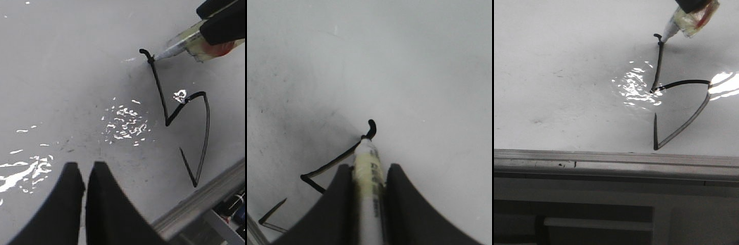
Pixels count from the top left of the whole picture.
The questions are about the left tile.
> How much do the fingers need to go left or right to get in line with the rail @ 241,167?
Right: 0.160 m
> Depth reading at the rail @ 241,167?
0.353 m
